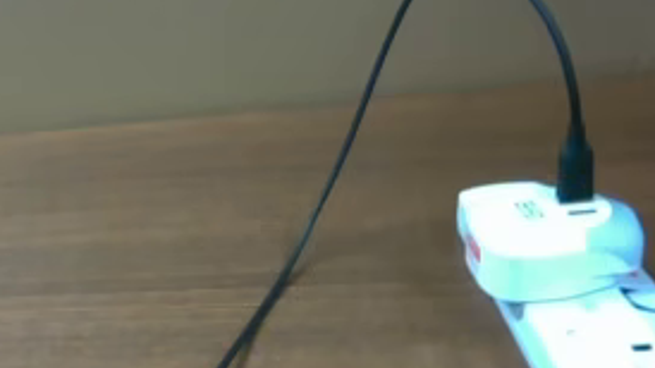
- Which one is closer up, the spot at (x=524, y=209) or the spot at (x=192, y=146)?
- The spot at (x=524, y=209).
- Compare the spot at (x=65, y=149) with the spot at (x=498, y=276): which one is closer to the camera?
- The spot at (x=498, y=276).
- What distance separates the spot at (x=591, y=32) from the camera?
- ~63.2 centimetres.
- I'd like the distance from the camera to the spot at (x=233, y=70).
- ~61.7 centimetres.
